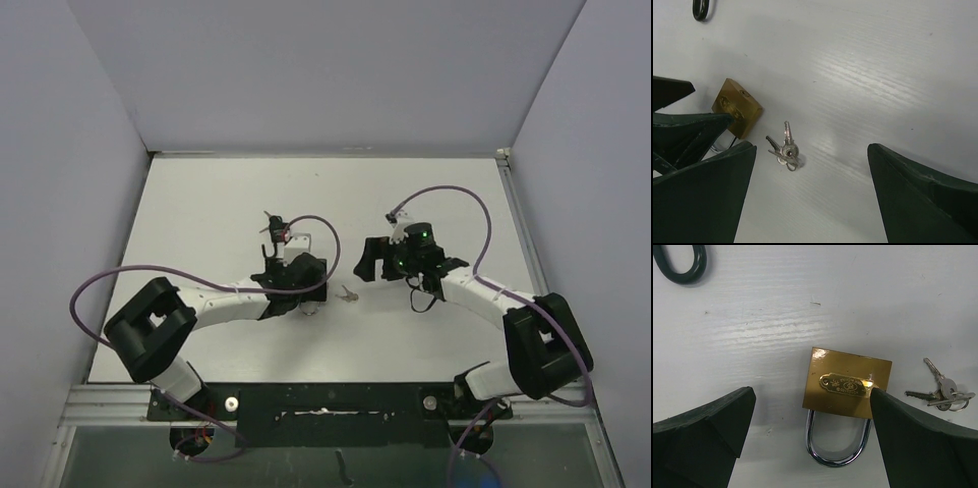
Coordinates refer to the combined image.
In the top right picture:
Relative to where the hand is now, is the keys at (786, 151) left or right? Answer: left
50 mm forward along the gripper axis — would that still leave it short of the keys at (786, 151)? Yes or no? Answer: no
